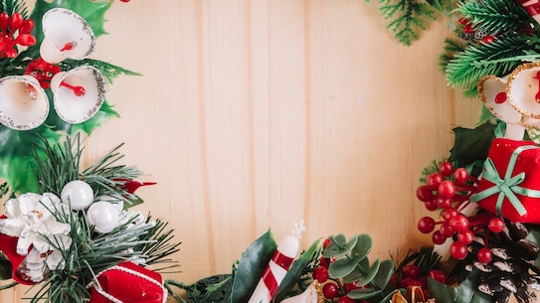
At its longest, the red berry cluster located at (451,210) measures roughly 5.8 cm.
